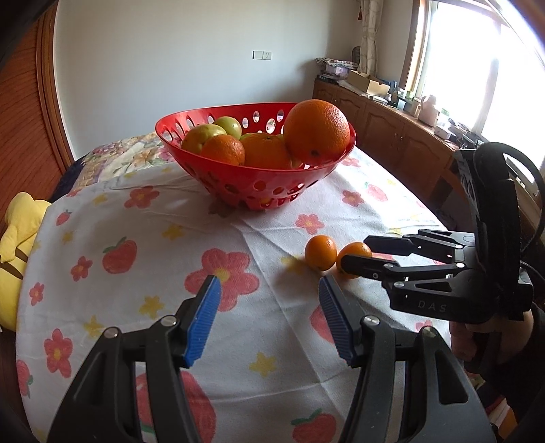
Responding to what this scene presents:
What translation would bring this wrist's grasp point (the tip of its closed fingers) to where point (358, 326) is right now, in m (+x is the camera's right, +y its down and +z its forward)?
(0.035, 0.005, -0.059)

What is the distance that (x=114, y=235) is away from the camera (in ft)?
0.672

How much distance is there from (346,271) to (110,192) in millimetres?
345

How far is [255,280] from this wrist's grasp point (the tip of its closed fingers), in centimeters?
6.4

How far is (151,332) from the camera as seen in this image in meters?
0.065

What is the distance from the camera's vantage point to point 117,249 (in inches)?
7.59

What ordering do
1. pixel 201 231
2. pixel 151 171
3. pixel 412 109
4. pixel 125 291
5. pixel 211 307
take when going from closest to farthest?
pixel 211 307
pixel 125 291
pixel 201 231
pixel 151 171
pixel 412 109

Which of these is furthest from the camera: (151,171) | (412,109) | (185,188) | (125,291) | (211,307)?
(412,109)

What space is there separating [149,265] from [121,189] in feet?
0.549

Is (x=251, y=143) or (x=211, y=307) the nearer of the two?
(x=211, y=307)

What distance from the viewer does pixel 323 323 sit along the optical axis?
0.542 ft

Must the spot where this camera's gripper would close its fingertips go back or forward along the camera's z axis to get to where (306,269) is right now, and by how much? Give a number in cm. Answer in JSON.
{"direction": "forward", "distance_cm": 7.4}

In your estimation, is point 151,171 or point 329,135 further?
point 151,171

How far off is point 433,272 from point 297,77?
212.6 cm

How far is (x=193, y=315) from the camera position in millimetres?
79

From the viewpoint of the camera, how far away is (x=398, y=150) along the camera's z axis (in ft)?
3.764

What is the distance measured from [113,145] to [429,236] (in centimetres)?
131.9

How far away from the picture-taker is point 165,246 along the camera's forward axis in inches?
8.08

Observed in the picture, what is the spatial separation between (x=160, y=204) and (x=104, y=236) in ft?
0.292

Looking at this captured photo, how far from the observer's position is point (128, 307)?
15.2 centimetres

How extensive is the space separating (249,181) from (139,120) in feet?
6.358

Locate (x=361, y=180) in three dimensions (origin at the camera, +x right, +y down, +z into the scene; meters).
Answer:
(0.160, -0.081, 0.337)

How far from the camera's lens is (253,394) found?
119mm

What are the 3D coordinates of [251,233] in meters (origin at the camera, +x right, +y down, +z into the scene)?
(-0.021, 0.008, 0.230)

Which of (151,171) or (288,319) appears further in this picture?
(151,171)

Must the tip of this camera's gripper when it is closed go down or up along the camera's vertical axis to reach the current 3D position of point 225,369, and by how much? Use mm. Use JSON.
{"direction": "down", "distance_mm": 76}

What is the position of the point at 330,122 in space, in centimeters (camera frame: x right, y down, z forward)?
(6.1, -10.5, 18.8)
